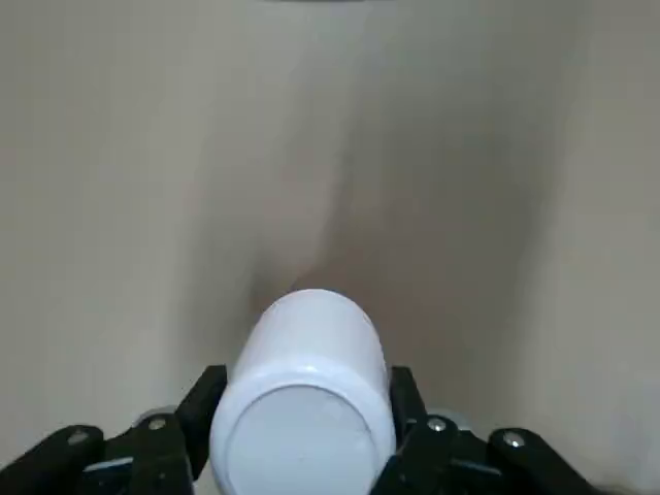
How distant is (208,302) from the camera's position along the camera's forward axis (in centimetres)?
25.4

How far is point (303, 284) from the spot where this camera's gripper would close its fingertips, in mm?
103

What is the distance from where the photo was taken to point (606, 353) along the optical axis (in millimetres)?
258

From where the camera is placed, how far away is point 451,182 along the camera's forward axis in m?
0.25

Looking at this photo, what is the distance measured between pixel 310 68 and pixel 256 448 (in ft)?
0.71

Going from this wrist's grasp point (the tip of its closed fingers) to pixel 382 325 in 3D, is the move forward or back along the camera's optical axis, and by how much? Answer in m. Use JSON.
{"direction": "forward", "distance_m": 0.099}

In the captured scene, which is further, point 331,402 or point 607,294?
point 607,294

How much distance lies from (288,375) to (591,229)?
0.23 m

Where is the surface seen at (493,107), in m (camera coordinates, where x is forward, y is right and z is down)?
(0.251, 0.102, -0.092)

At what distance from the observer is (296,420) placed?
0.12 m

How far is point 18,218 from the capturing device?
0.25 meters

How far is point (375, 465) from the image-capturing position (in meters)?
0.12

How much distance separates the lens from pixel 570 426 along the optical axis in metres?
0.26

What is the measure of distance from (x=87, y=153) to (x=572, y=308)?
325mm

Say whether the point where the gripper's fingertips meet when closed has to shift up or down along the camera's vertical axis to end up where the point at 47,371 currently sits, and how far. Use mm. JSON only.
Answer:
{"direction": "down", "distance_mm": 25}

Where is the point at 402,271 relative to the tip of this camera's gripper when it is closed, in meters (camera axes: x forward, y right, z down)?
(0.098, 0.053, -0.039)

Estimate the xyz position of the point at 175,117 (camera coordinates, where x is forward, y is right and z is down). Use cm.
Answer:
(25.0, -9.8, -8.5)

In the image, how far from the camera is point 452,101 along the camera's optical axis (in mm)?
251

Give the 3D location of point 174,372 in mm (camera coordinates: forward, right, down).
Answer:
(255, -101, 77)

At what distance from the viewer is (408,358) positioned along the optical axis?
0.841 ft

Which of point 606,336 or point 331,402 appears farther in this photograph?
point 606,336

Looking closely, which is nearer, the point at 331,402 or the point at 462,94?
the point at 331,402

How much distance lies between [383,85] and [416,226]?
0.299 feet

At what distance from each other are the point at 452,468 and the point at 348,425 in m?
0.04

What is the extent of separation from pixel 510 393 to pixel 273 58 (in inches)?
10.32
